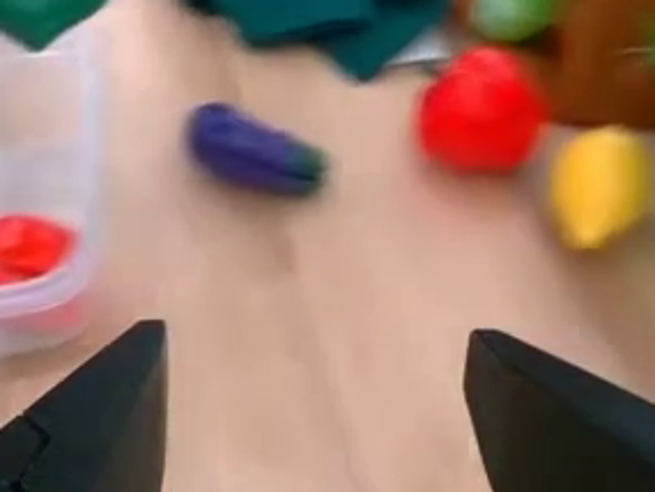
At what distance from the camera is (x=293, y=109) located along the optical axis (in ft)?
1.359

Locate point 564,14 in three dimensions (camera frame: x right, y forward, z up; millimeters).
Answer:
(125, 414, 124)

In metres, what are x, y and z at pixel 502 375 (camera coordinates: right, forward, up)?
(0.022, 0.099, -0.017)

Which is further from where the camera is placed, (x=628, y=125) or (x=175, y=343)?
(x=628, y=125)

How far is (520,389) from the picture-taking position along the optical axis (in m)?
0.094

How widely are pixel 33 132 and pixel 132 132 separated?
2.23 inches

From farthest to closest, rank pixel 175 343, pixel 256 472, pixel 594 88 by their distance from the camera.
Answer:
pixel 594 88 → pixel 175 343 → pixel 256 472

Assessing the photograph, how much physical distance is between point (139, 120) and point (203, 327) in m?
0.141

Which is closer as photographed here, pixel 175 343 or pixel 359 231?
pixel 175 343

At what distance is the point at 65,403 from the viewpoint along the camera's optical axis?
75 millimetres

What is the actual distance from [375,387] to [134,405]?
245 millimetres

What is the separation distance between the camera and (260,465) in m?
0.294

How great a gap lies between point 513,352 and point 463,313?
0.241m

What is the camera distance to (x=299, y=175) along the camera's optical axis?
366 millimetres

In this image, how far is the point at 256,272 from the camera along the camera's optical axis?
349mm

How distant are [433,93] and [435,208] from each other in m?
0.055

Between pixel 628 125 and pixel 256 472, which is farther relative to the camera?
pixel 628 125

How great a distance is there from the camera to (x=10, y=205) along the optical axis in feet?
1.218

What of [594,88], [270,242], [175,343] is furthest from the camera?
[594,88]

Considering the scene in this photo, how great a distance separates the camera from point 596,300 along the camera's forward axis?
34.3cm

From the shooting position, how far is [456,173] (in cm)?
38.6

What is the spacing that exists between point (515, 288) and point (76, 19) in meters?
0.218

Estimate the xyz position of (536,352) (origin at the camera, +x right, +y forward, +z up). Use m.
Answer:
(0.026, 0.100, -0.014)
